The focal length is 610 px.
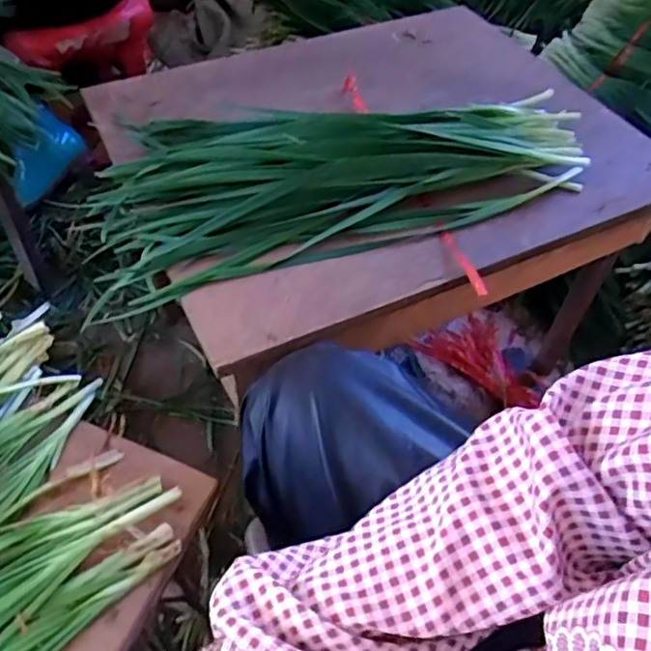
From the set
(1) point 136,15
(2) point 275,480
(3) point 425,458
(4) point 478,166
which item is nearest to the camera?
(3) point 425,458

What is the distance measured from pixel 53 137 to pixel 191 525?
941mm

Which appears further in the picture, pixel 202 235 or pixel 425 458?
pixel 202 235

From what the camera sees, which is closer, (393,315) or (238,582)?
(238,582)

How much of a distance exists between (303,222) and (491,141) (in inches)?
8.57

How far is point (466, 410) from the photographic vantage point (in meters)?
0.948

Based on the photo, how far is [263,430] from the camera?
1.546 feet

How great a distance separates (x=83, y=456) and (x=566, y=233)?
505 mm

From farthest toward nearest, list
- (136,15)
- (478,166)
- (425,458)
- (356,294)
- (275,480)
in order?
(136,15) → (478,166) → (356,294) → (275,480) → (425,458)

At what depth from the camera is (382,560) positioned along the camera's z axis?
326 millimetres

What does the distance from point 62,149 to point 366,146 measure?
0.785 meters

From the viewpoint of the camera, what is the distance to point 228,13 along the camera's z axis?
5.338ft

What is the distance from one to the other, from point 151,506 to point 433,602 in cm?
23.7

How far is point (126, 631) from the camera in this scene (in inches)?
16.52

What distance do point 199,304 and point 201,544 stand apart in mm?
407

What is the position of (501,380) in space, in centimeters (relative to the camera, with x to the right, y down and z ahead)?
(27.6, 8.6, 95.6)

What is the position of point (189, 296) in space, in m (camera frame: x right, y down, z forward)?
(-0.124, -0.027, 0.555)

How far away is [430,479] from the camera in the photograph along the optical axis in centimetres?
35.3

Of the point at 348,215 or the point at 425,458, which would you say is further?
the point at 348,215

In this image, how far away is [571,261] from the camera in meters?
0.687

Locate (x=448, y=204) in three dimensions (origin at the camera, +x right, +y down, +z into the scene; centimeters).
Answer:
(12.7, -12.5, 63.1)

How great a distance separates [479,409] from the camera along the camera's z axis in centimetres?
94.7

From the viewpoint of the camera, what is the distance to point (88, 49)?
1056 mm
